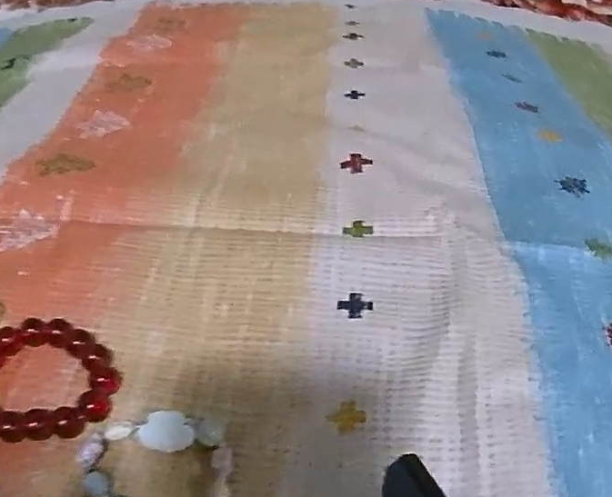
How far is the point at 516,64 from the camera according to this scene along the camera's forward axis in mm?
492

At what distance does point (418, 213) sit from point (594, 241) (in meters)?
0.108

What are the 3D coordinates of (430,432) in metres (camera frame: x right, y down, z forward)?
(0.051, 0.070, 0.207)

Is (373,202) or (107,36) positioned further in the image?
(107,36)

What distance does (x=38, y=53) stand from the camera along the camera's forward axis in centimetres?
52.4

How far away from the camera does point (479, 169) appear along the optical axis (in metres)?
0.347

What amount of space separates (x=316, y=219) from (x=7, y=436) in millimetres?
192

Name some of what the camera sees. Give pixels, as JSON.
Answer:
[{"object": "pale bracelet", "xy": [167, 479]}]

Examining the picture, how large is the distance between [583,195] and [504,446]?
0.198 meters

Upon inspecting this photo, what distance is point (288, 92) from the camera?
0.429m

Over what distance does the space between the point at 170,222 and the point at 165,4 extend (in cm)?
41.5

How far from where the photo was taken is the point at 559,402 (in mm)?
217

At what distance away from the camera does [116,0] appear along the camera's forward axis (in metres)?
0.642

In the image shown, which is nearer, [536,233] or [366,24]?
[536,233]

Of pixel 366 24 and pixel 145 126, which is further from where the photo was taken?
pixel 366 24

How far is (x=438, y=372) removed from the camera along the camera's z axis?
0.751ft

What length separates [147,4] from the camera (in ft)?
2.004

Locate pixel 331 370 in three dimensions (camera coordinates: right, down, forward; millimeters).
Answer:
(11, 50, 230)
